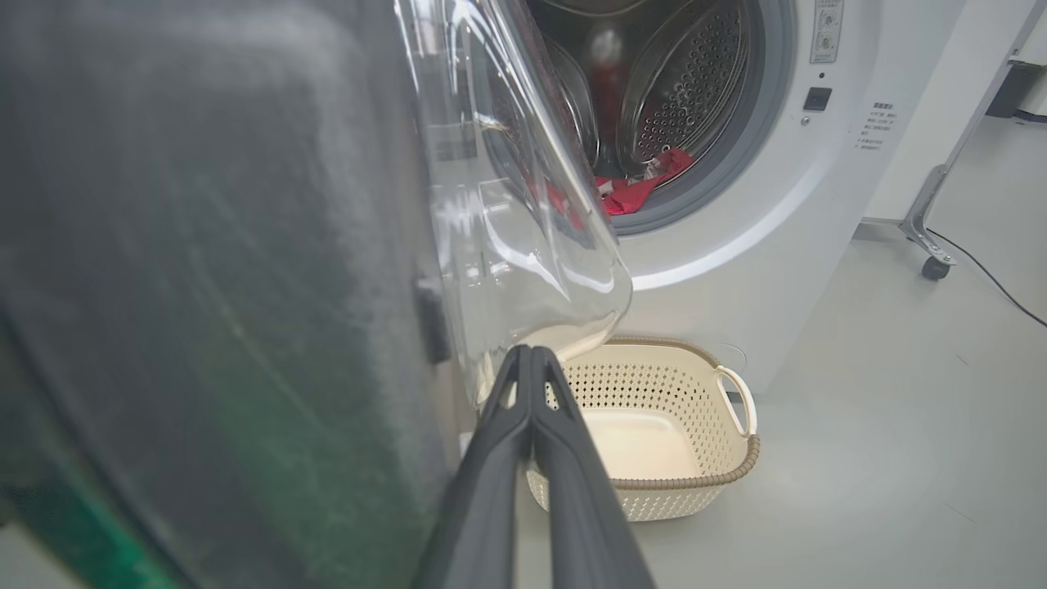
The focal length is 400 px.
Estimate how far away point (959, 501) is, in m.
0.476
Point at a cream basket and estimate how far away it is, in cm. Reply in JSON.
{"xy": [677, 448], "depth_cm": 52.6}
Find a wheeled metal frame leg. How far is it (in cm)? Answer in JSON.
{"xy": [936, 268], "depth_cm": 81.4}
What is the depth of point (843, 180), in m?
0.371
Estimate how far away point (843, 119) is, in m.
0.355
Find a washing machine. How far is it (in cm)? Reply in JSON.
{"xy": [772, 84], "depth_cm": 35.3}
